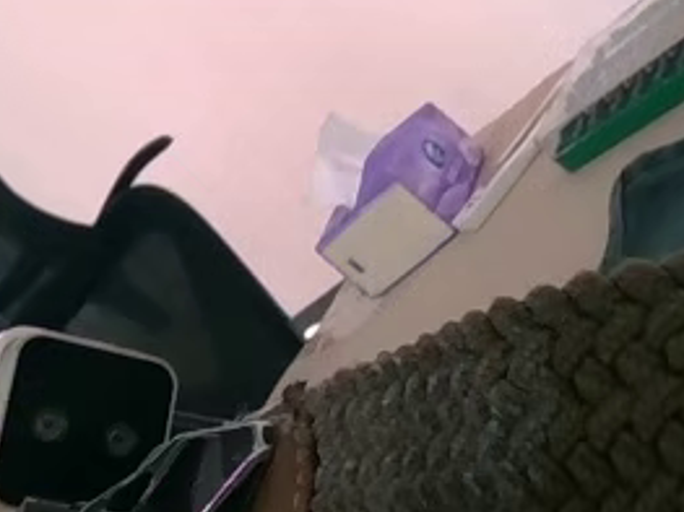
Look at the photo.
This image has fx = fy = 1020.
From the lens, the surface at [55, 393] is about 0.229 m away.
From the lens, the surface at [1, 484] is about 0.222 m away.
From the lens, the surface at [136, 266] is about 1.089 m away.
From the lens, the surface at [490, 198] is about 0.722 m away.
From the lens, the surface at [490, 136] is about 0.836 m away.
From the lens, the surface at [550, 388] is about 0.081 m away.
